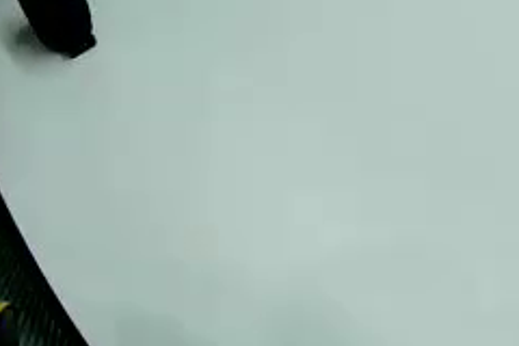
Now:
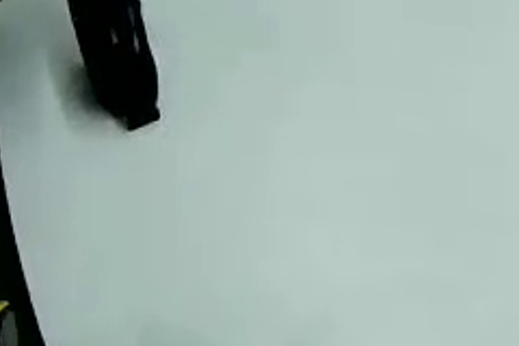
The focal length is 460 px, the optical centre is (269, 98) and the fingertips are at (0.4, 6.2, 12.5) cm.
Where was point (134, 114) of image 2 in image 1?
[73, 45]
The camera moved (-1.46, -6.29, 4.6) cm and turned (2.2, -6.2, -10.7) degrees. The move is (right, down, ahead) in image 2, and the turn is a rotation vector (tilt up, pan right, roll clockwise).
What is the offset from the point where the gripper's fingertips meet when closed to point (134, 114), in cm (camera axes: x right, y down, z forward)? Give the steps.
In image 1: (73, 45)
Lens distortion: too large to triangulate
Estimated depth ≈ 30.0 cm
Right of the camera ≈ -9.1 cm
Down from the camera ≈ 1.0 cm
Offset = (right, down, depth) - fingertips = (-9.1, 1.0, 30.0) - (0.4, 6.2, 12.5) = (-9.5, -5.2, 17.5) cm
Between the fingers? no
